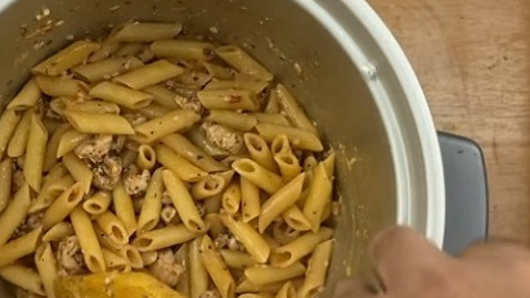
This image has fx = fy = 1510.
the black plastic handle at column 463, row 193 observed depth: 783 mm
